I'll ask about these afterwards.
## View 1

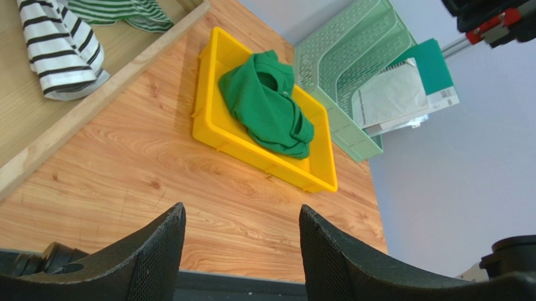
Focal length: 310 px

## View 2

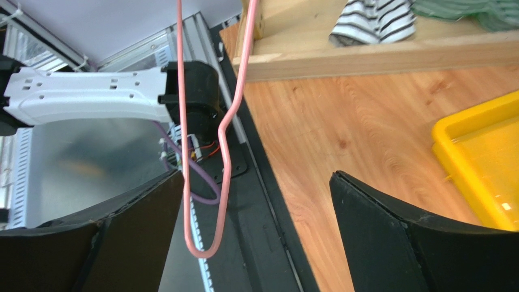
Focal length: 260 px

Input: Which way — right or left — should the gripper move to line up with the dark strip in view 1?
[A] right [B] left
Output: B
